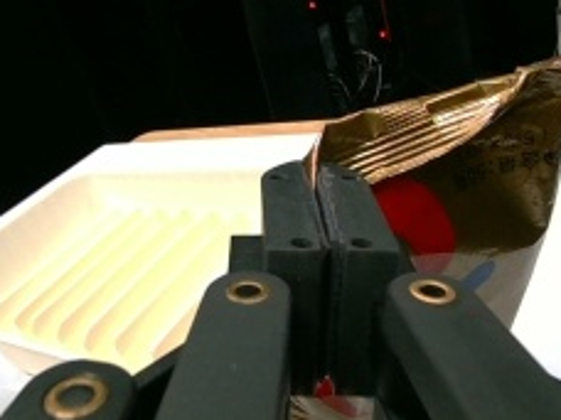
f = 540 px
Question: Quick one: depth of the spot at 328,190?
(a) 0.05 metres
(b) 0.10 metres
Answer: b

Question: Depth-wise, how much farther is the spot at 343,67 than the spot at 1,342?
(a) 1.62 metres
(b) 0.87 metres
Answer: a

Question: What's the camera's distance to the spot at 343,55?
(a) 2.91 metres
(b) 4.35 metres
(c) 1.95 metres
Answer: c

Question: For the spot at 20,15 and the spot at 111,99, whose distance to the camera is larger?
(a) the spot at 20,15
(b) the spot at 111,99
Answer: b

Question: Distance of the spot at 301,60 from the lens?
(a) 3.04 metres
(b) 1.68 metres
(c) 5.50 metres
Answer: b

Question: how far apart the spot at 343,67 and the spot at 328,190
(a) 1.21 metres
(b) 1.94 metres
Answer: b

